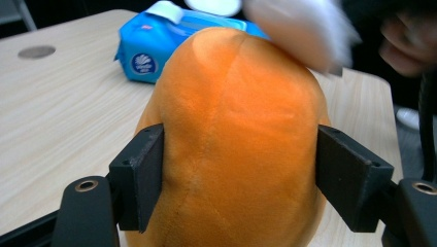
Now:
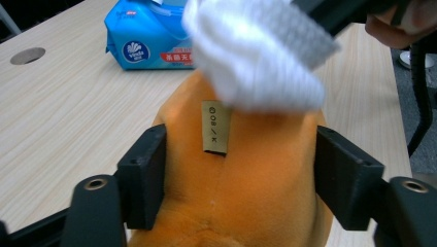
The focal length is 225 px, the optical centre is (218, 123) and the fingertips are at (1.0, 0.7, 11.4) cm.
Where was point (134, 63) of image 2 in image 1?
[140, 75]
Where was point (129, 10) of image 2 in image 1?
[145, 24]
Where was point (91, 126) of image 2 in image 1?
[82, 128]
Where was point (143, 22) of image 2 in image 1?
[157, 37]
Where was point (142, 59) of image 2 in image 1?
[149, 72]
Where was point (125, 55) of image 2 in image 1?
[132, 65]
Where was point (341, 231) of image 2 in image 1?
out of view
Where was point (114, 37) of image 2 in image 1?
[126, 47]
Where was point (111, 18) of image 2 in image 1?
[126, 28]
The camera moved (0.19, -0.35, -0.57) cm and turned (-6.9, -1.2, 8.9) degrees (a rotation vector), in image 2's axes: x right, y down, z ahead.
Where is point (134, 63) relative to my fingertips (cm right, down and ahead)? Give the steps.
Match in image 1: (140, 75)
Lens distortion: small
Without the rotation = (140, 75) rotated by (6.9, 1.2, -8.9) degrees = (134, 59)
Disparity in y = 59 - 63 = -4 px, too small to triangulate
Depth by eye ≈ 29.1 cm
Right of the camera ≈ -11.0 cm
Down from the camera ≈ -7.9 cm
From the fingertips = (right, down, depth) - fingertips = (-11.0, -7.9, 29.1) - (1.0, 0.7, 11.4) = (-12.0, -8.6, 17.7) cm
Is that point where the fingertips would close? no
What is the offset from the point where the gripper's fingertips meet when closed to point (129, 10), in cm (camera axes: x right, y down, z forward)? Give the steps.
Match in image 1: (145, 24)
Lens distortion: small
Without the rotation = (145, 24) rotated by (6.9, 1.2, -8.9) degrees = (129, 4)
Disparity in y = 4 - 10 = -6 px, too small to triangulate
Depth by eye ≈ 27.0 cm
Right of the camera ≈ -10.8 cm
Down from the camera ≈ -13.7 cm
From the fingertips = (right, down, depth) - fingertips = (-10.8, -13.7, 27.0) - (1.0, 0.7, 11.4) = (-11.8, -14.4, 15.6) cm
Is that point where the fingertips would close? no
